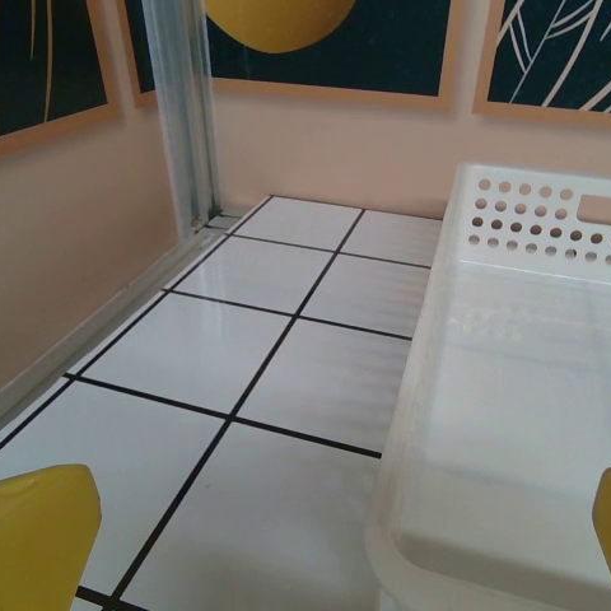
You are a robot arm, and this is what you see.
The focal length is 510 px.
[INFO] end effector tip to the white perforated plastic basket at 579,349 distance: 275 mm
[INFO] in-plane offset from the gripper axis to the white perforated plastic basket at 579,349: right by 152 mm, down by 95 mm
